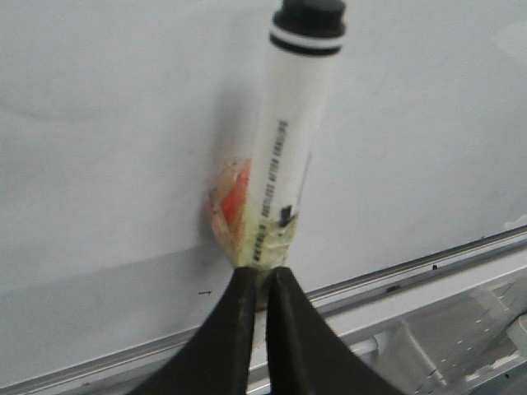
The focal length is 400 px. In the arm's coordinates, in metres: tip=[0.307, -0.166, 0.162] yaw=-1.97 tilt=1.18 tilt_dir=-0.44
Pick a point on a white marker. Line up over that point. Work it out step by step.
White marker: at (308, 26)
Going straight down, the gripper lands at: (262, 296)
Error right in the image ≈ 0.000 m
Error up in the image ≈ 0.015 m
Image right, in the arm's axes = (cos(yaw), sin(yaw)) = (cos(-1.97), sin(-1.97)) = (-0.389, -0.921)
Image up, in the arm's axes = (-sin(yaw), cos(yaw)) = (0.921, -0.389)
Move = error right * image right + error up * image up = 0.000 * (-0.389, -0.921) + 0.015 * (0.921, -0.389) = (0.014, -0.006) m
Target = tip + move = (0.307, -0.166) + (0.014, -0.006) = (0.321, -0.172) m
Length of the move = sqrt(0.014^2 + (-0.006)^2) = 0.015 m
Lined up before the move (within 0.02 m)? 0.015 < 0.02, so yes
